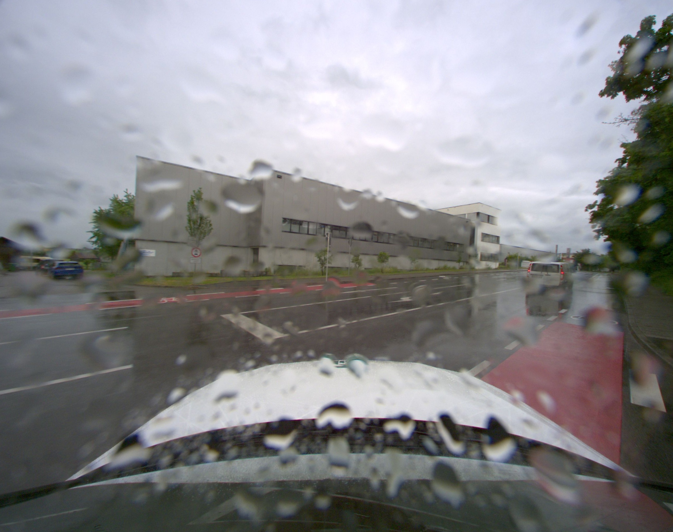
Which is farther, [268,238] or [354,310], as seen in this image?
[268,238]

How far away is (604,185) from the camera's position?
1270 centimetres

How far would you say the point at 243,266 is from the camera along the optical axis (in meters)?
28.3

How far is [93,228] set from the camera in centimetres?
5626

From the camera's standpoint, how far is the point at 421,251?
37337 mm

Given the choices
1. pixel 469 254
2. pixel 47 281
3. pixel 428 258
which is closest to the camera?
pixel 47 281

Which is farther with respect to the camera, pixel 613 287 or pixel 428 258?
pixel 428 258

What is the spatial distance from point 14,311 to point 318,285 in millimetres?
11460

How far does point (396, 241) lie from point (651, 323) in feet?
94.0

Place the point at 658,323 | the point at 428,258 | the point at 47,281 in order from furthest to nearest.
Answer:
the point at 428,258, the point at 47,281, the point at 658,323

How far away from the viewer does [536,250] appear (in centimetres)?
7788

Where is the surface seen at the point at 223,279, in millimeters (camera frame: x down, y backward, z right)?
(1103, -18739, -8781)

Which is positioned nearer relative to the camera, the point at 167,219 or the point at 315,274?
the point at 315,274

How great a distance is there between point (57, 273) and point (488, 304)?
1195 inches

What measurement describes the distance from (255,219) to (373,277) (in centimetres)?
1411

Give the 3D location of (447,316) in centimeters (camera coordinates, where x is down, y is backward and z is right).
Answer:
(151, -735, 309)

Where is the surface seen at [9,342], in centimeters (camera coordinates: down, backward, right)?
(144, -471, -620)

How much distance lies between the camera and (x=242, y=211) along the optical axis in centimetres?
2789

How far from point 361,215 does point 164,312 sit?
23.0 metres

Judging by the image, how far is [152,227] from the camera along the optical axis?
23.5 m

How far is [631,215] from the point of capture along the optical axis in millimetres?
17430

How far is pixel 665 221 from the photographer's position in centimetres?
1298

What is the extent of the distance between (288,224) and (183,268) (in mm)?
11295
